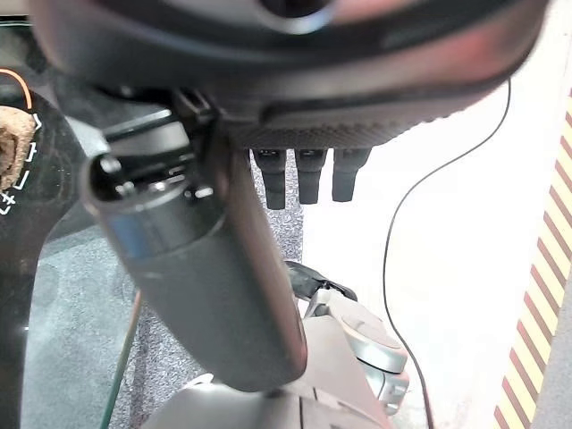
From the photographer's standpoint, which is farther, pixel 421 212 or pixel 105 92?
pixel 421 212

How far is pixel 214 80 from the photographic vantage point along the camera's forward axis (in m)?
0.045

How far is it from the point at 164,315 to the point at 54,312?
89.3 centimetres

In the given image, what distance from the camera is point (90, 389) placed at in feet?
2.199

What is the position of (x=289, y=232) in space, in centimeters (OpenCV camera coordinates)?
(0.8, 2.2, 63.3)

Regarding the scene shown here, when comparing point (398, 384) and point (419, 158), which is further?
point (419, 158)

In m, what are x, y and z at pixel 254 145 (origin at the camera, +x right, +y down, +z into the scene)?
(-0.008, -0.021, 0.070)

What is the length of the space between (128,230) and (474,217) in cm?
74.8

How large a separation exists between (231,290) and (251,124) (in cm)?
3.6

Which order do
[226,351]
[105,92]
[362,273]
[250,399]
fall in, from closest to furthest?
[105,92], [226,351], [250,399], [362,273]

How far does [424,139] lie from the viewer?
652 mm

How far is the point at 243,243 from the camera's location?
0.059 meters

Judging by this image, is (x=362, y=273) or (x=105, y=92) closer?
(x=105, y=92)

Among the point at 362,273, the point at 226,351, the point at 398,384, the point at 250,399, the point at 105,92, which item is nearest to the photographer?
the point at 105,92

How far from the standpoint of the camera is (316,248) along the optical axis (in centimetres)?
62.6

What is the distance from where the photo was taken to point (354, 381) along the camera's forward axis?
0.153 metres

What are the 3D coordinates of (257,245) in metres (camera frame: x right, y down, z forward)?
(-0.007, 0.005, 0.064)

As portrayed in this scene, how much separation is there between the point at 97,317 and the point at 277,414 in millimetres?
776

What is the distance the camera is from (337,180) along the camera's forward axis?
0.461 feet

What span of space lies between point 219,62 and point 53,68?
1.29 inches

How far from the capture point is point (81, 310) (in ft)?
2.288

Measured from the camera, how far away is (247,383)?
8.5 centimetres

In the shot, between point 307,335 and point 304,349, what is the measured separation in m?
0.086
